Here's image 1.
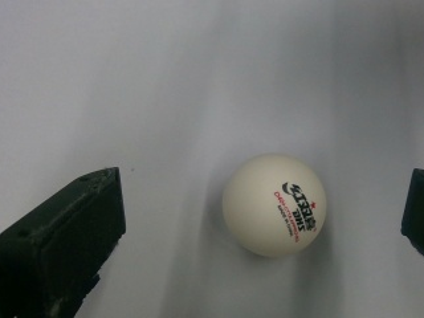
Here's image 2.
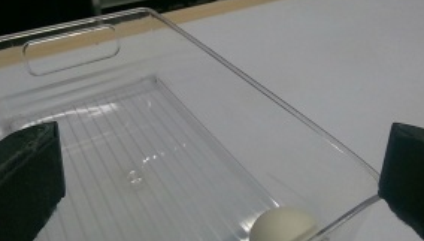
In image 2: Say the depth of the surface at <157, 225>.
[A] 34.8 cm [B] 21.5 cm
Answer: B
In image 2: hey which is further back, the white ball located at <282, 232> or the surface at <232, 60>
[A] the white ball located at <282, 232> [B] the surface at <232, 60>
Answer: B
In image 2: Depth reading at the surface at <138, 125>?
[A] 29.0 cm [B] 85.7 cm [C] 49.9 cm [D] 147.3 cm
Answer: A
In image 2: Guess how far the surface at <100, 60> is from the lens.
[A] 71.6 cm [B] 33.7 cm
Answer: B
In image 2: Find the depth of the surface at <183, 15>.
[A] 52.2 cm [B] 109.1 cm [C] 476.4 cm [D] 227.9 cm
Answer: A
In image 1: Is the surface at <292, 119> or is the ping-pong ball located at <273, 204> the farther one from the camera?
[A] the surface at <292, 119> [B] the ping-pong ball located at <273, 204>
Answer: A
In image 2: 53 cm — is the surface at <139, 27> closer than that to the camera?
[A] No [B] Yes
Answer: B
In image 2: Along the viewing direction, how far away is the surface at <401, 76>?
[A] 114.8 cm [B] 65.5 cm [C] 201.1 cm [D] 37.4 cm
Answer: D
